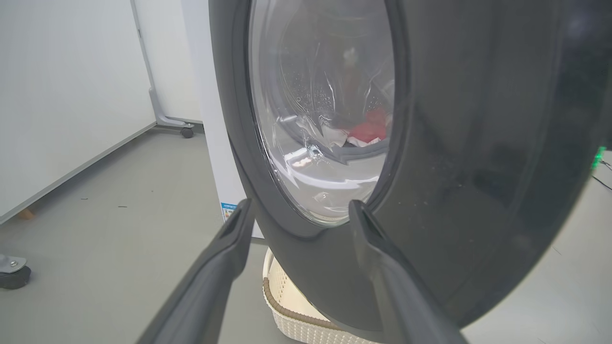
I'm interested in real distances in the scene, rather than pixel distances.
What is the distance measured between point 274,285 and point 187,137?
1.104 metres

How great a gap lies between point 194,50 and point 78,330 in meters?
0.618

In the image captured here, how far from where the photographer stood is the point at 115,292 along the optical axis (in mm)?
545

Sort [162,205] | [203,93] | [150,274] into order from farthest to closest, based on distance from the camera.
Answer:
[162,205] → [150,274] → [203,93]

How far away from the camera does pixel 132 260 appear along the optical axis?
62.3 cm

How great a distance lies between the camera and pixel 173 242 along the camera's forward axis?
0.684 m

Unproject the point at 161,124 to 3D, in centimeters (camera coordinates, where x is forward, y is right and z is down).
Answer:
(126.6, -79.2, -33.3)

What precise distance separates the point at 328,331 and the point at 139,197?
0.820m

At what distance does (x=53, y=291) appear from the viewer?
52.9 cm

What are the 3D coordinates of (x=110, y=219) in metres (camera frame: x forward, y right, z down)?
(0.745, -0.640, 0.109)

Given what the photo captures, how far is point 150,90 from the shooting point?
112.2 centimetres

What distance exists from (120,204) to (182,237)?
31.4 cm

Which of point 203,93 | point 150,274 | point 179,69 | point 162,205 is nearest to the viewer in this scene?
point 203,93

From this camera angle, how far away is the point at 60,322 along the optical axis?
0.474 meters

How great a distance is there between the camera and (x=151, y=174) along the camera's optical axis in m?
0.970

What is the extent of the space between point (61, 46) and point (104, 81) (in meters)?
0.185

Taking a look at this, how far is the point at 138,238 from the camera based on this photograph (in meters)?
0.686

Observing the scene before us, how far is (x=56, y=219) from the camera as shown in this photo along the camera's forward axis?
72.7cm

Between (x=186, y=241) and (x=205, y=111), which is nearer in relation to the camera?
(x=205, y=111)

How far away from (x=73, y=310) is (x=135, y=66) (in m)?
0.991

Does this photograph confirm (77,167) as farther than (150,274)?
Yes

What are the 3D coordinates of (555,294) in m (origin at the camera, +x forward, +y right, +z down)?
(0.608, 0.689, 0.299)

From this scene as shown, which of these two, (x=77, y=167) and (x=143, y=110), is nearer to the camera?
(x=77, y=167)
